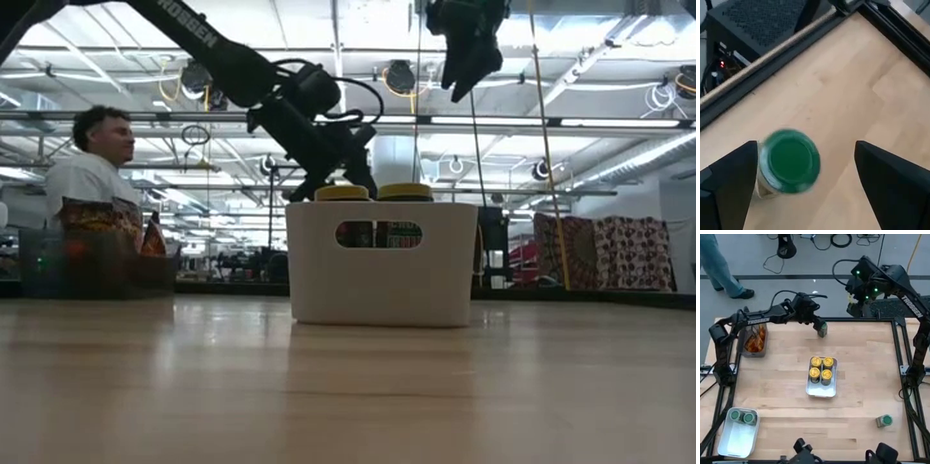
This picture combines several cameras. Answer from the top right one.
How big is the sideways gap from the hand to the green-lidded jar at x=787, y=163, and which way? Left by 1.0 centimeters
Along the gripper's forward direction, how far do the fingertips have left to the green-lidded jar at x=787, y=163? About 2.1 centimeters
